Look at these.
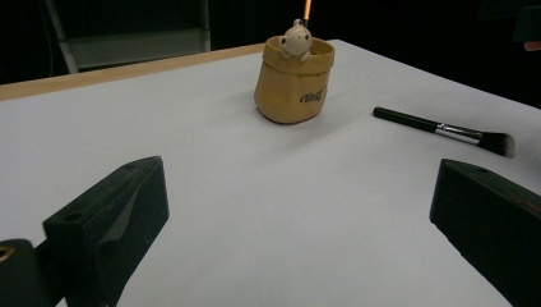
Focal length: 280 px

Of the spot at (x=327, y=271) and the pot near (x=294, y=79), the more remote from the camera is the pot near (x=294, y=79).
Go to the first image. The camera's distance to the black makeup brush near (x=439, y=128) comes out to 32.1 cm.
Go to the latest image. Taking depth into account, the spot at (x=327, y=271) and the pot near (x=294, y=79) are 18.3 cm apart.
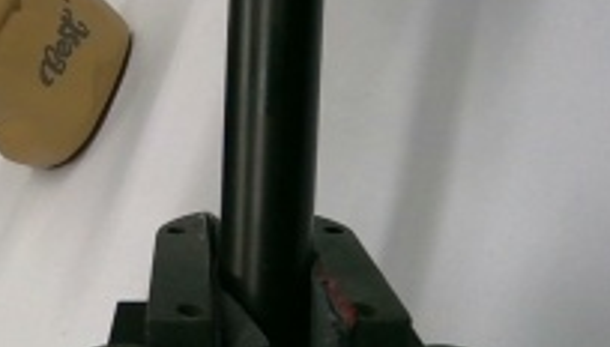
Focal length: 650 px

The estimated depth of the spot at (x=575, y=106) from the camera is 14.6 cm.
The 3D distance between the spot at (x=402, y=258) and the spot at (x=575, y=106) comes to 4.7 cm.
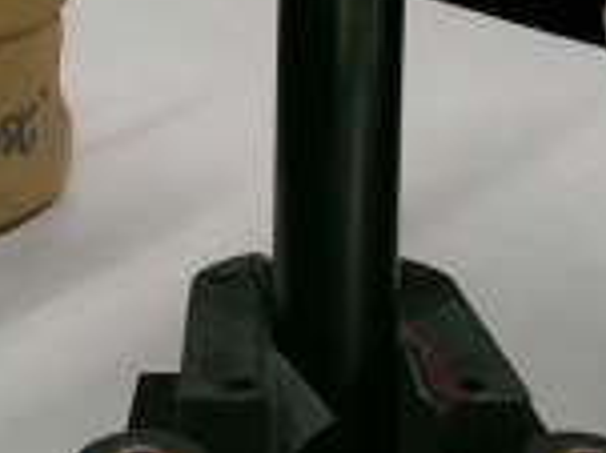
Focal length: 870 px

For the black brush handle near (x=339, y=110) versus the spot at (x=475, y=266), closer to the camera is the black brush handle near (x=339, y=110).
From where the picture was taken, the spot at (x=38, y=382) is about 19.3 cm away.
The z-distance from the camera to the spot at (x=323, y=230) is 7.6 cm.
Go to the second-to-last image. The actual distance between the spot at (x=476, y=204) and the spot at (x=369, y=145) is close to 3.7 cm.
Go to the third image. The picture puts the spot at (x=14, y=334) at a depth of 20.6 cm.
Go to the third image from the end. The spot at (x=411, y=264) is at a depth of 18.7 cm.
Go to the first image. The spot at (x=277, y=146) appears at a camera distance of 27.9 cm.
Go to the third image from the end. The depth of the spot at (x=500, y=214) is 6.7 cm.
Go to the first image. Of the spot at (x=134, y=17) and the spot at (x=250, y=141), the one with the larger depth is the spot at (x=134, y=17).
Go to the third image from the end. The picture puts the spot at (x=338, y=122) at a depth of 32.8 cm.
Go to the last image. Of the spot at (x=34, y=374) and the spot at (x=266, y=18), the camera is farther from the spot at (x=266, y=18).
